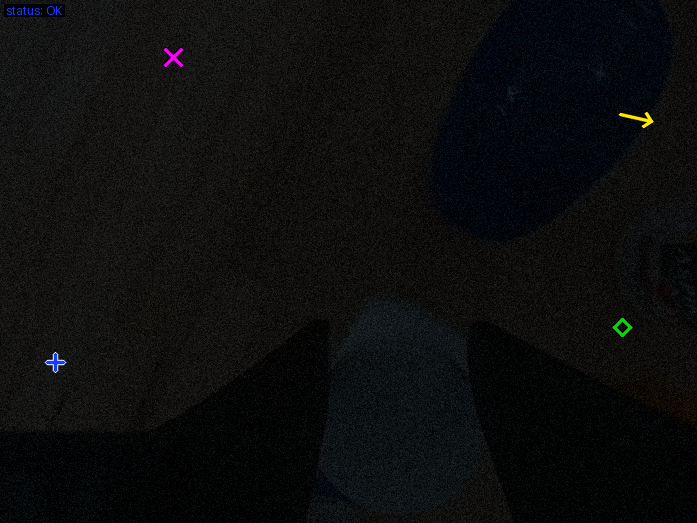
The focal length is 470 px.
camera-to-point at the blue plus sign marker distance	0.241 m.
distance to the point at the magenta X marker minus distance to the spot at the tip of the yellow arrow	0.052 m.
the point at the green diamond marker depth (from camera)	0.185 m.
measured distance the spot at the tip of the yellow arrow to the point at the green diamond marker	0.084 m.
